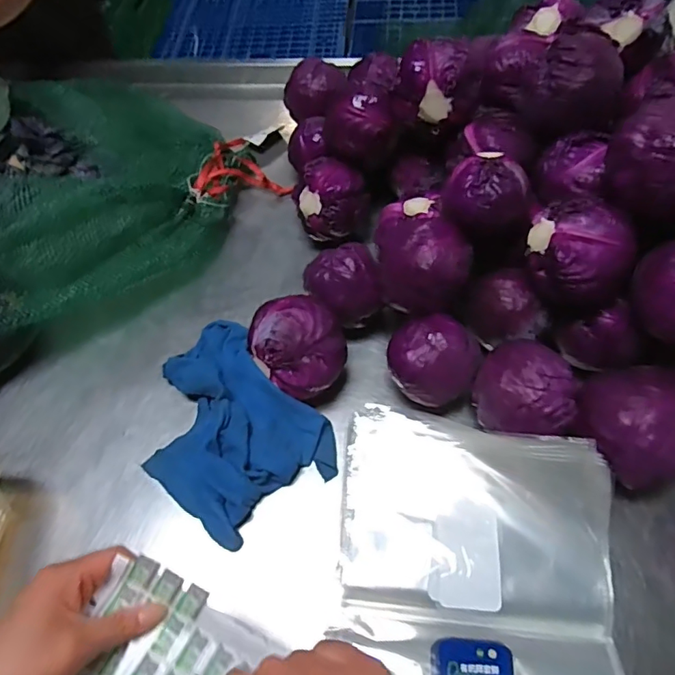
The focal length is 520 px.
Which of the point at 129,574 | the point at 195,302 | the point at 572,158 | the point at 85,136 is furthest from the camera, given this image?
the point at 85,136

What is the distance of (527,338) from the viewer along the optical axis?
1.956 ft

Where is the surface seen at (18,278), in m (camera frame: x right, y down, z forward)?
(-0.441, -0.082, 0.719)

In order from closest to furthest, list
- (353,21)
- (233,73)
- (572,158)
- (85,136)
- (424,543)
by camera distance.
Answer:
(424,543), (572,158), (85,136), (233,73), (353,21)

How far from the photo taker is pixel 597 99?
1.987 ft

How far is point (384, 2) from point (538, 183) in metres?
2.169

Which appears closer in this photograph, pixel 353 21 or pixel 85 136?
pixel 85 136

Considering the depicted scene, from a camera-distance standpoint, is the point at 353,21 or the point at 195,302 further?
the point at 353,21

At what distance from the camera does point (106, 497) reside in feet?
2.022

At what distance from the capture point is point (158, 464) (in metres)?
0.628

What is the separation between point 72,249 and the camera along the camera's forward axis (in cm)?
73.8

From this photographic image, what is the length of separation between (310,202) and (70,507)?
48.9 centimetres

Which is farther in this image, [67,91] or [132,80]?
[132,80]

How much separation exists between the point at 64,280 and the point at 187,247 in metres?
0.173

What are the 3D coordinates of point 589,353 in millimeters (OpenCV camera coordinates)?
(296, 19, 613)

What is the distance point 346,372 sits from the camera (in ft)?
2.256

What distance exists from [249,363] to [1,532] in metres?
0.349

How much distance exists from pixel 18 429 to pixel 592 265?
731 mm

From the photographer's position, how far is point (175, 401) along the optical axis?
68.0 centimetres

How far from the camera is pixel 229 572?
22.50 inches

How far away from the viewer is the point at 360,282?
0.626 meters

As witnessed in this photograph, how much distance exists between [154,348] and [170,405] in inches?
3.80

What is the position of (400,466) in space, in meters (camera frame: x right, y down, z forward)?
(0.071, 0.145, 0.588)
